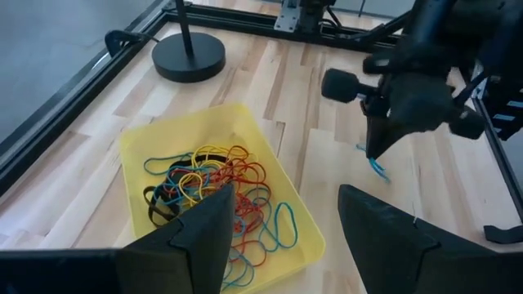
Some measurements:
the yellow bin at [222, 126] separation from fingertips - 35 cm.
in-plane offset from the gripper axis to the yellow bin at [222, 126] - 8 cm left and 6 cm down.
